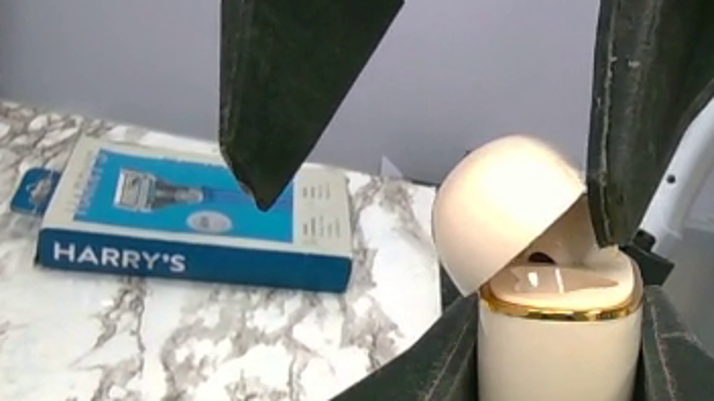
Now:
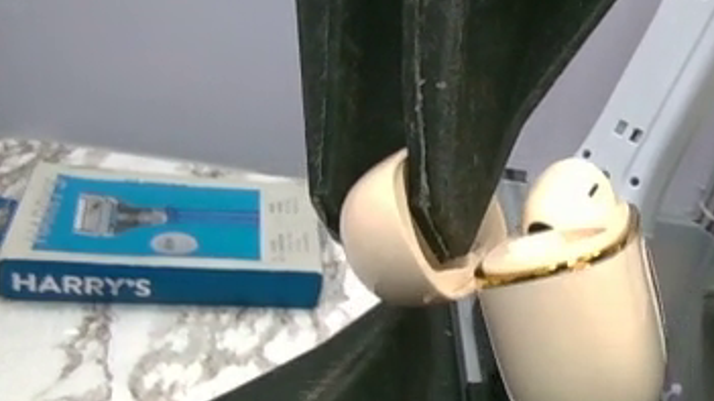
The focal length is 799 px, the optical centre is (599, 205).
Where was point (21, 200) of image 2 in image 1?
[63, 172]
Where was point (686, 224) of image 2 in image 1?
[711, 231]
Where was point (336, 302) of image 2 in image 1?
[364, 288]
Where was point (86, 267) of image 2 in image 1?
[124, 240]
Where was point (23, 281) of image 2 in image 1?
[63, 251]
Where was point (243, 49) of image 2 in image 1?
hidden
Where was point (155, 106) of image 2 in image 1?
[194, 88]
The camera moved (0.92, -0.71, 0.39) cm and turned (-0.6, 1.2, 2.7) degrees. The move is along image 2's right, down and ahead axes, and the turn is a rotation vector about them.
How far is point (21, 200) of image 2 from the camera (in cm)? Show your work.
Match in image 1: (63, 172)
Lens distortion: too large to triangulate
Depth: about 51.7 cm
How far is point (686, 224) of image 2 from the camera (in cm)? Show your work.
Match in image 1: (711, 231)
Lens distortion: small
Corrected for the turn = (711, 231) rotated by (0.6, -1.2, -2.7) degrees = (695, 218)
Disparity in x = 695 - 686 = 9 px, too small to triangulate
Depth: about 84.9 cm
